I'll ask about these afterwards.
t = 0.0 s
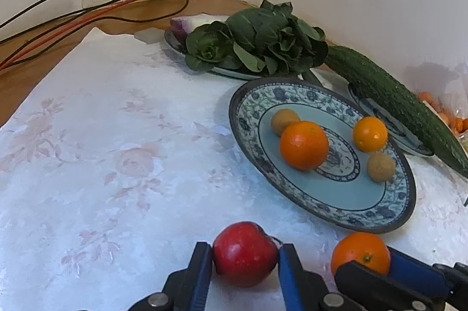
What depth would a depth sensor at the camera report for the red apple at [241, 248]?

10.9 cm

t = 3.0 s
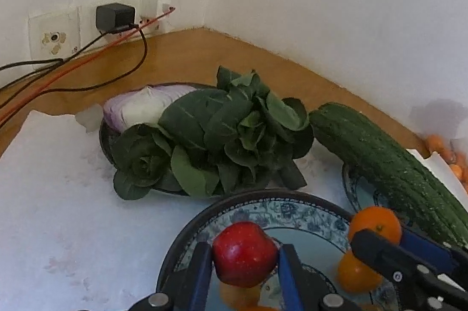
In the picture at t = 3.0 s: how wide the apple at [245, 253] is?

3.0 cm

